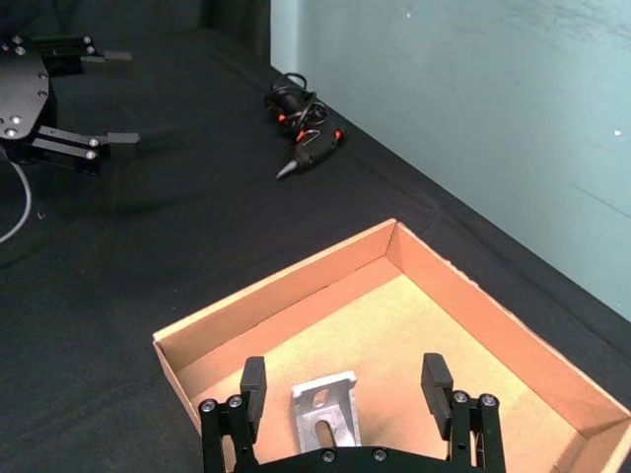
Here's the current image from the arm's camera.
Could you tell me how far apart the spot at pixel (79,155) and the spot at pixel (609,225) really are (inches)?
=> ~26 in
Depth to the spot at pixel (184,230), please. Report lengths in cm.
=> The spot at pixel (184,230) sits about 33 cm away.
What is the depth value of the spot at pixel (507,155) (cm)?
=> Maybe 64 cm.
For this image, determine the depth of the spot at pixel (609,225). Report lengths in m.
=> It's about 0.56 m away.
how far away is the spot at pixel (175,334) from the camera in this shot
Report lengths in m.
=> It's about 0.22 m away.
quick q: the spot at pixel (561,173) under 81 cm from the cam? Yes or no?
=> yes
